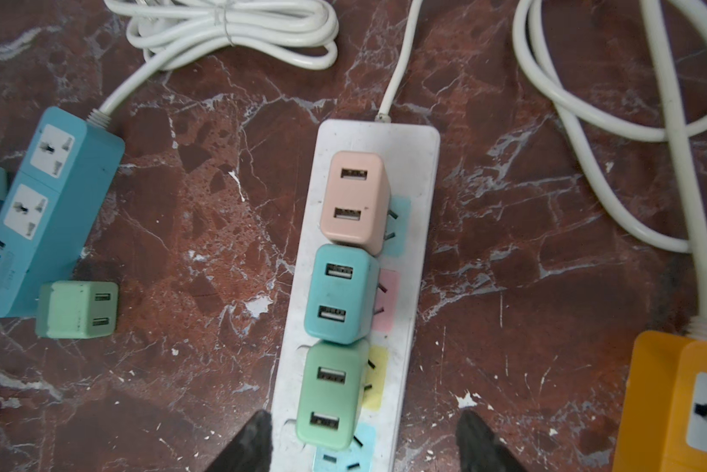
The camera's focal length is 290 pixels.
the green plug seen at (x=76, y=305) lateral offset from the gripper axis:
Left: 0.21 metres
depth reading for the green plug seen at (x=76, y=305):
0.22 metres
hand-cam up/down offset from the tool axis to the white power strip seen at (x=407, y=145):
Up: 0.07 metres
the white power strip seen at (x=407, y=145) left-right offset from the gripper axis:
Right: 0.03 metres
the white power strip seen at (x=407, y=145) ahead of fingertips along the approach axis:
0.12 metres
